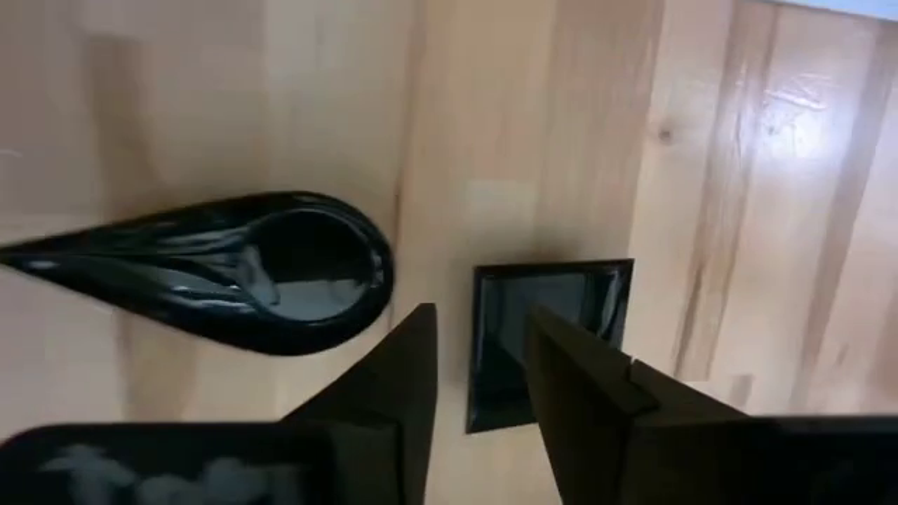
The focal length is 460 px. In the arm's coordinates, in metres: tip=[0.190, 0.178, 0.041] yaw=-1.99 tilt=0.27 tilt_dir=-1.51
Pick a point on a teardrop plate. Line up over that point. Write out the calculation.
Teardrop plate: at (211, 274)
Going straight down, the gripper lands at: (440, 268)
Gap right in the image ≈ -0.068 m
Gap up in the image ≈ 0.008 m
Image right, in the arm's axes = (cos(yaw), sin(yaw)) = (cos(-1.99), sin(-1.99)) = (-0.407, -0.913)
Image up, in the arm's axes = (-sin(yaw), cos(yaw)) = (0.913, -0.407)
Move = gap right * image right + gap up * image up = -0.068 * (-0.407, -0.913) + 0.008 * (0.913, -0.407) = (0.035, 0.059) m
New position = tip + move = (0.190, 0.178) + (0.035, 0.059) = (0.225, 0.237) m
Distance to move = sqrt(0.035^2 + 0.059^2) = 0.069 m
Lined up before the move (within 0.02 m)? 0.069 >= 0.02, so no
